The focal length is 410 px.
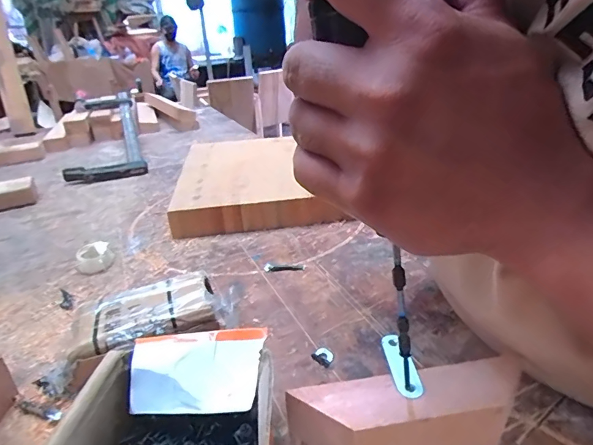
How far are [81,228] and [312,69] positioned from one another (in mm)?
554

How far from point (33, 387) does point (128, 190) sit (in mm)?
475

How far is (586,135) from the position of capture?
14.7cm

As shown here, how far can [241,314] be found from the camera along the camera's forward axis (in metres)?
0.393

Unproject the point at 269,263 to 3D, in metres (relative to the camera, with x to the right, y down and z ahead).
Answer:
(-0.031, 0.047, 0.473)

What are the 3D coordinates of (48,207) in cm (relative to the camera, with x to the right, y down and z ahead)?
(-41.2, -2.5, 67.7)

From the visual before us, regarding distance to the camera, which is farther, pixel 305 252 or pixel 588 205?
pixel 305 252

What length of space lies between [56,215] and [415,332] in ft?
1.876

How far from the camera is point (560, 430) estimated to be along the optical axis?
0.268 meters

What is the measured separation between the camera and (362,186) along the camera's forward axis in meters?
0.152

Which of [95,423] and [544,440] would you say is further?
[544,440]

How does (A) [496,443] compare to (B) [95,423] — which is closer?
(B) [95,423]

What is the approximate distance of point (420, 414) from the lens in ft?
0.781

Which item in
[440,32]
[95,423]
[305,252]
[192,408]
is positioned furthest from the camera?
[305,252]

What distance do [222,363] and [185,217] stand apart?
307 mm

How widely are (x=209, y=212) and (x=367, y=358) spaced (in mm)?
294

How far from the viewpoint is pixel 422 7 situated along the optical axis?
13.2 cm

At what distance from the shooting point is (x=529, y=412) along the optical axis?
0.930ft

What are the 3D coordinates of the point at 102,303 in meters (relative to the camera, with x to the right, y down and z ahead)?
(-0.165, 0.069, 0.346)

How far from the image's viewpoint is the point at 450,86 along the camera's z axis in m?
0.135

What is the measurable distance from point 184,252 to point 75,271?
0.411 ft

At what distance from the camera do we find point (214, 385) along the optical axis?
25.3cm

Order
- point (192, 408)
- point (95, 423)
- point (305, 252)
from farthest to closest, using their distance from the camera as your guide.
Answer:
1. point (305, 252)
2. point (192, 408)
3. point (95, 423)
